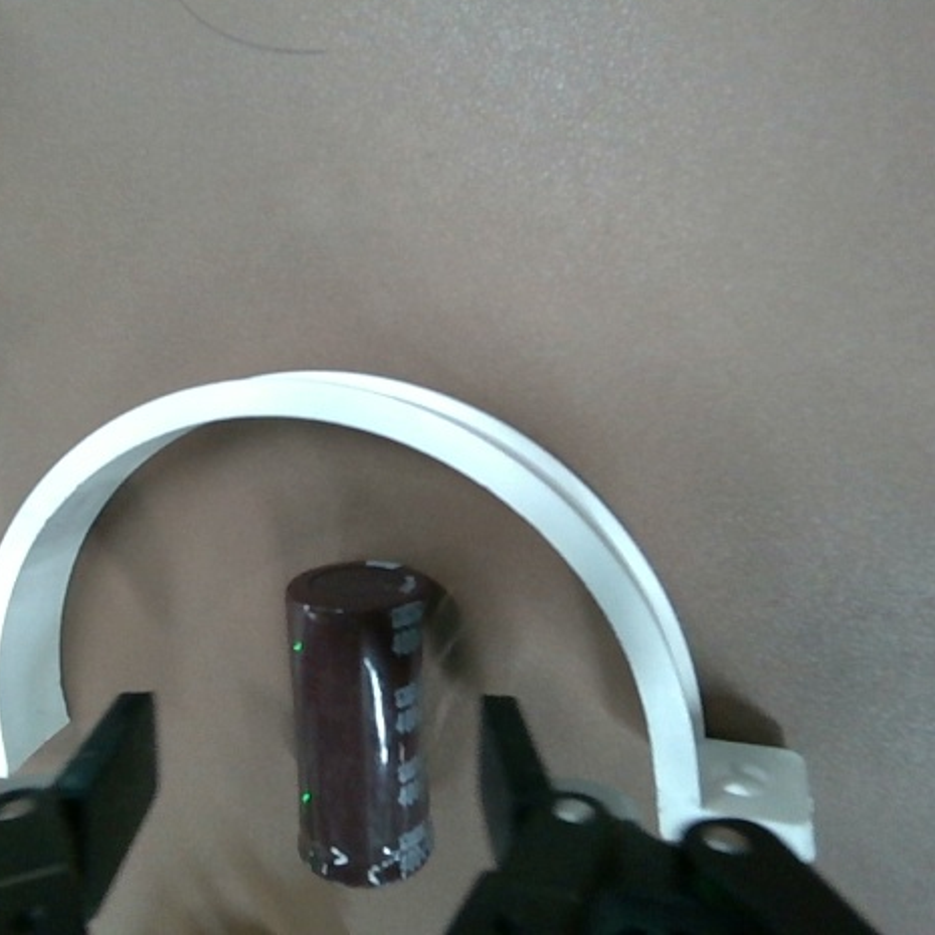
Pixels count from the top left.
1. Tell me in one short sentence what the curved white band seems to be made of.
It seems to be made of plastic.
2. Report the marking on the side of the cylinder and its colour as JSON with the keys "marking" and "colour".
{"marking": "column of blurry printed blocks", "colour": "light grey"}
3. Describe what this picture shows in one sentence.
A dark brown cylinder that looks like a capacitor stands on a brownish surface inside the curve of a white C-shaped band, with black gripper fingers reaching in from the bottom edge.
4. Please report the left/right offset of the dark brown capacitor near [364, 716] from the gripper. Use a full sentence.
The lateral offset of the dark brown capacitor near [364, 716] from the gripper fingertips is 1.0 cm to the right.
